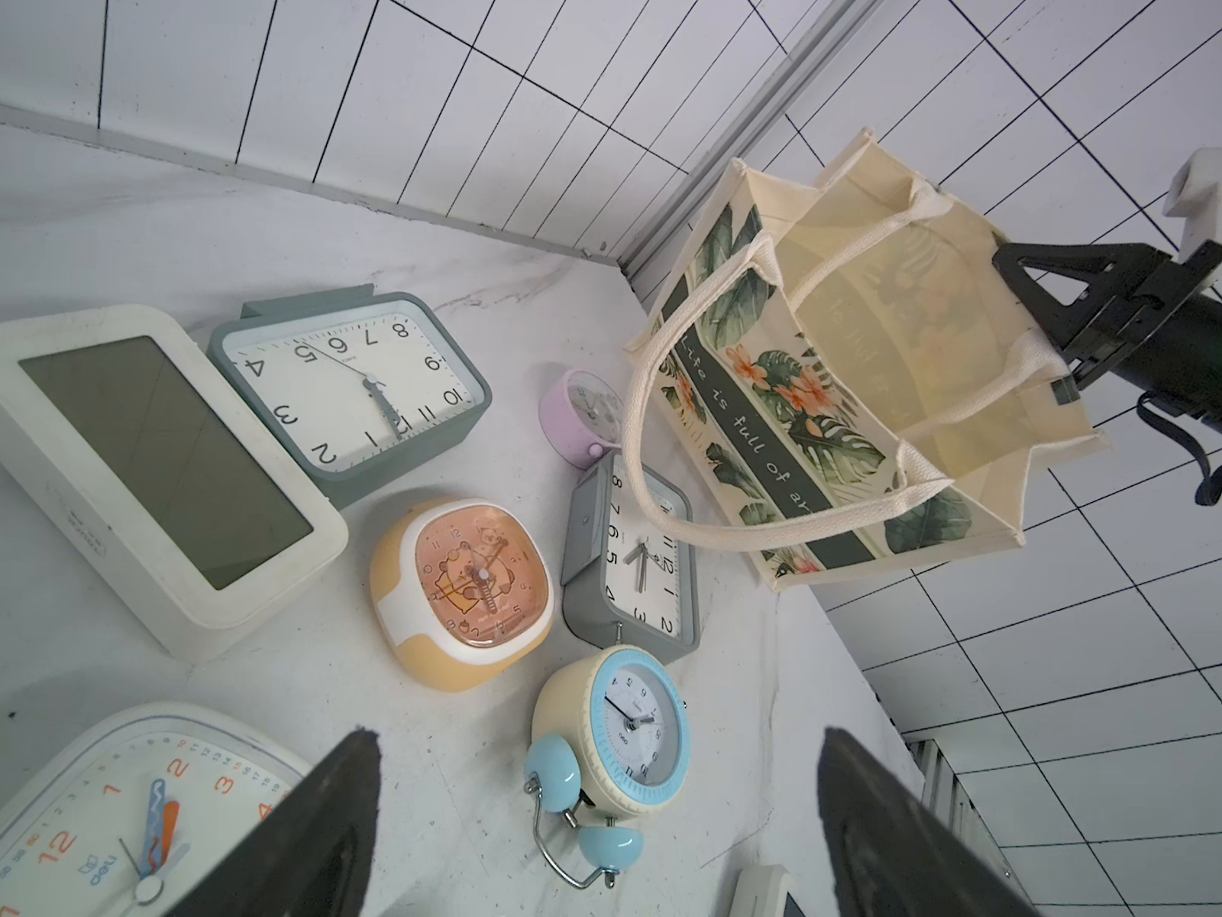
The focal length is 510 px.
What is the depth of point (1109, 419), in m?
0.50
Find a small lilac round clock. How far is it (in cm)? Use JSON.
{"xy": [578, 406], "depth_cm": 43.8}
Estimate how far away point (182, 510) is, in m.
0.20
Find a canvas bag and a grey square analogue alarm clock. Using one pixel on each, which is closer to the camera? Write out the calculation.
Canvas bag: pixel (893, 469), depth ≈ 31.5 cm
Grey square analogue alarm clock: pixel (629, 581), depth ≈ 36.5 cm
Depths: 31.5 < 36.5
Closer to the camera: canvas bag
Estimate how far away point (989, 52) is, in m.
0.52
